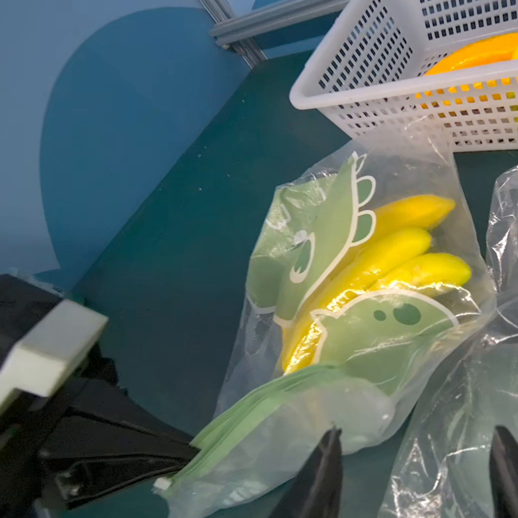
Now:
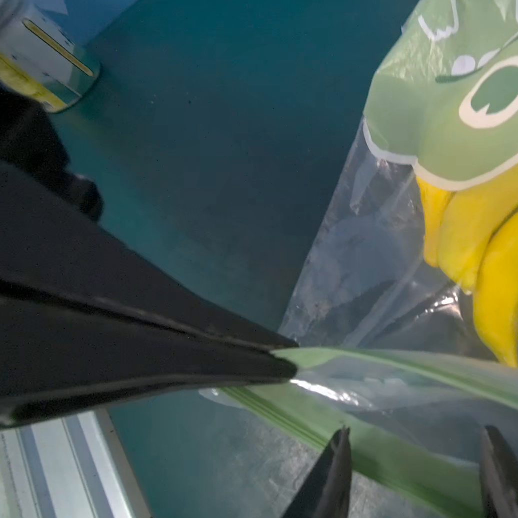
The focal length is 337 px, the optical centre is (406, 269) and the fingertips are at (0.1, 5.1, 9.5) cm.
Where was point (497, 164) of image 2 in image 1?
[296, 308]
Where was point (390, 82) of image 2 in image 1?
[259, 260]
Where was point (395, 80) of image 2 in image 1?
[263, 258]
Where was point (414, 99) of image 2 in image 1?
[276, 267]
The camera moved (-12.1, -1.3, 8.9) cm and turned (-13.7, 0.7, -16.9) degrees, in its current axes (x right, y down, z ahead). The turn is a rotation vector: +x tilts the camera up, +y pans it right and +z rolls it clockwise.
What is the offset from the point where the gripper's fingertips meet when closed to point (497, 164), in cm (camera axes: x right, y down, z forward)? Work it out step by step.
In image 1: (296, 308)
Lens distortion: small
Without the rotation = (296, 308) rotated by (13.7, -0.7, 16.9) degrees = (295, 193)
Parallax in x = 295 − 497 = -202 px
Pixels from centre = 295 − 406 = -111 px
Depth = (focal length × move right − pixels from centre × move ahead) / parallax = (337 × (-12.1) − (-111) × 8.9) / (-202) = (-4077.7 − (-987.9)) / (-202) = -3089.8 / (-202) = 15.3 cm
Right of the camera ≈ 4.2 cm
Down from the camera ≈ -4.4 cm
Offset = (right, down, depth) − fingertips = (4.2, -4.4, 15.3) − (0.1, 5.1, 9.5) = (4.1, -9.5, 5.8) cm
Between the fingers? no
